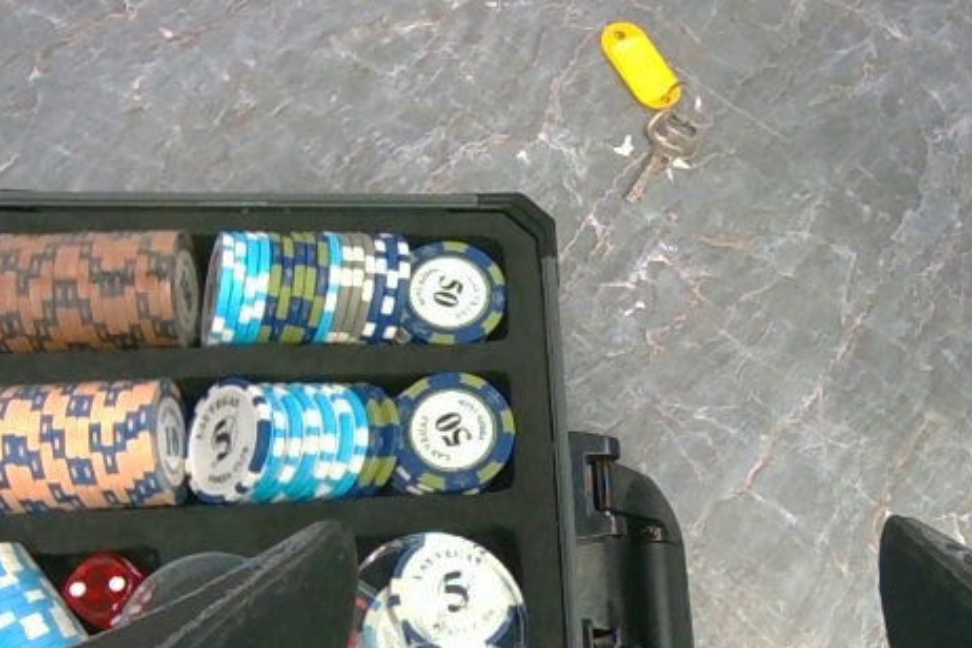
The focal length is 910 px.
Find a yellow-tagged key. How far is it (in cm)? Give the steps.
Location: (638, 62)
Endpoints: (611, 23), (669, 106)
Apparent size = √((669 - 611)² + (106 - 23)²) = 101 px
Real size ≈ 4.8 cm
Distance = focal length · real size / apparent size = 910 · 4.8 / 101 = 43.2 cm
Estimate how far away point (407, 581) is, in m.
0.275
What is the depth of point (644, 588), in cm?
32.8
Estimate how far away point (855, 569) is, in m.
0.369
